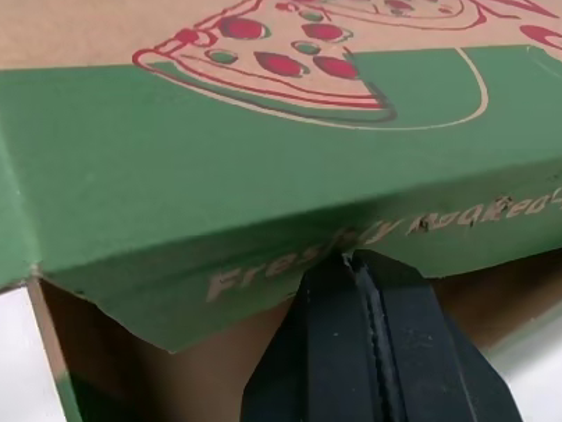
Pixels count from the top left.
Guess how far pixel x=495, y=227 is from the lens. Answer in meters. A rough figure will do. 0.12
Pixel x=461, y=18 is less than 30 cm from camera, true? yes
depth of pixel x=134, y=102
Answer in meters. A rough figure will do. 0.09
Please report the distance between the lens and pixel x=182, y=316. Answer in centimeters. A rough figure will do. 8
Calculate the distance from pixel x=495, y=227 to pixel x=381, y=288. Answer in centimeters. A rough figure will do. 5
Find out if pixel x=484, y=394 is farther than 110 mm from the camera no
